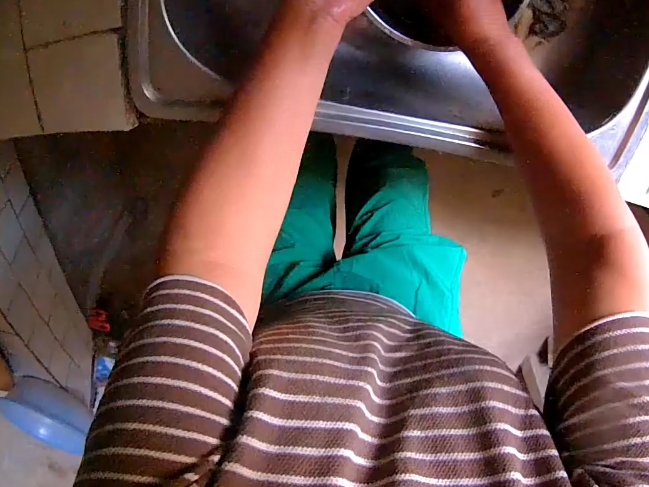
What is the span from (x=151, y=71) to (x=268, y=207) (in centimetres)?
17.4

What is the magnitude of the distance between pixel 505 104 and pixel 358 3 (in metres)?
0.159

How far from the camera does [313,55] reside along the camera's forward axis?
286 mm

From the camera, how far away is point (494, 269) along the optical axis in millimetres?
1603

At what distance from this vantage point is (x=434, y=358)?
0.867 feet

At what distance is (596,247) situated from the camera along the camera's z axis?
22.6 centimetres

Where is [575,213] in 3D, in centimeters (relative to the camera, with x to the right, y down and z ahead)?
(18.9, -2.3, 24.7)

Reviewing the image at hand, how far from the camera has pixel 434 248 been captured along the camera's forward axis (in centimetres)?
64.3

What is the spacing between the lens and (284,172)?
0.300 meters

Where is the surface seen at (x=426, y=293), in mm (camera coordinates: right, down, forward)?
(160, 78, 590)

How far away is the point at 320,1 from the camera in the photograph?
0.902 ft

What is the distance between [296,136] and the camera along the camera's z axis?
0.980 feet

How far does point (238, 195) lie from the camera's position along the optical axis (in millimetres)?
274

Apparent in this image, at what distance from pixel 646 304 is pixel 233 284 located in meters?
0.302

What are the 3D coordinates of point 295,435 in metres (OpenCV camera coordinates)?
(-0.017, 0.103, 0.190)

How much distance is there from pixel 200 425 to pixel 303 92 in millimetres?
246
